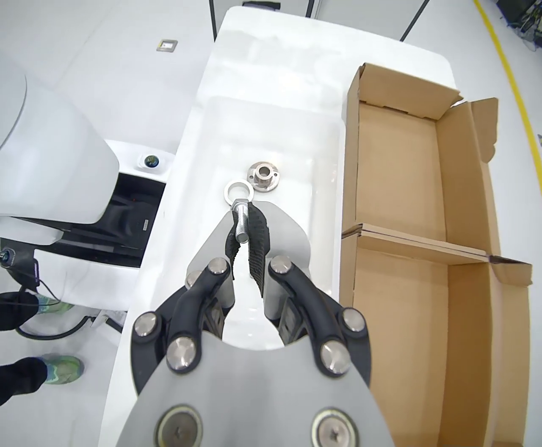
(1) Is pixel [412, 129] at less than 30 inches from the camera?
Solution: Yes.
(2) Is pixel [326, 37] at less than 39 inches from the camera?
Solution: Yes.
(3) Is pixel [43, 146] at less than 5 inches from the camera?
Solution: No.
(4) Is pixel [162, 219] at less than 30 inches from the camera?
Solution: Yes.
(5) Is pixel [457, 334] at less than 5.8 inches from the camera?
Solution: No.
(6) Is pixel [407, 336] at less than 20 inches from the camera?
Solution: Yes.
